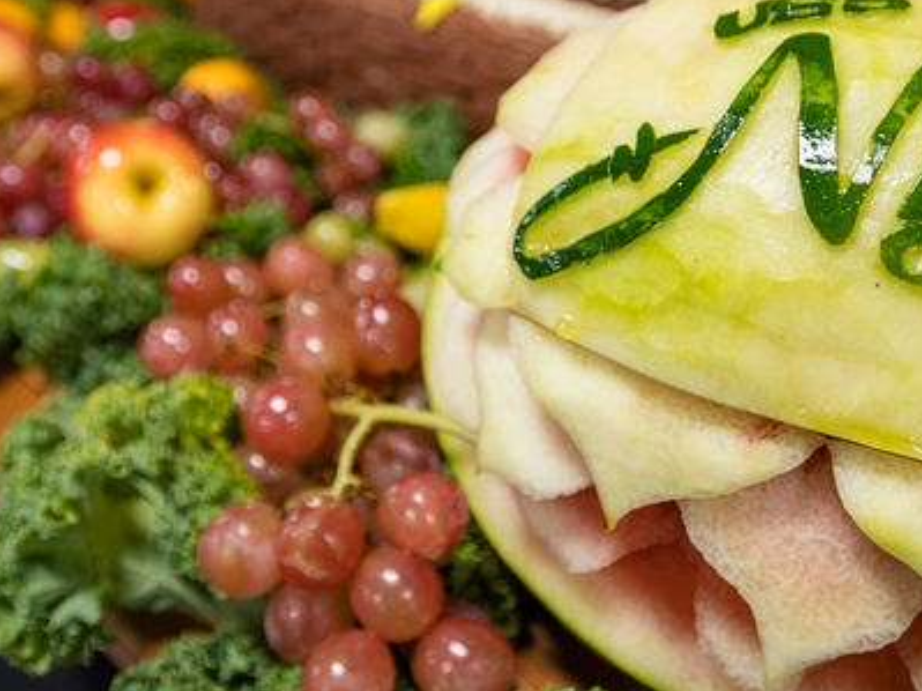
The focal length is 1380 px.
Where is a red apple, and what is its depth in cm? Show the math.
Position in the image: (139, 192)
Opposite edges: (77, 155), (204, 227)
Span in pixels = √((204 − 77)² + (227 − 155)²) = 146 px
Actual span ≈ 7.0 cm
Depth = focal length × actual span / span in pixels = 1380 × 7.0 / 146 = 66.2 cm
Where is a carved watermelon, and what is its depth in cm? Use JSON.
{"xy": [909, 363], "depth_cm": 40.0}
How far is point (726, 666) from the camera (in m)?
0.447
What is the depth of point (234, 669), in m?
0.496
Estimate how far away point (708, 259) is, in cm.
41.5
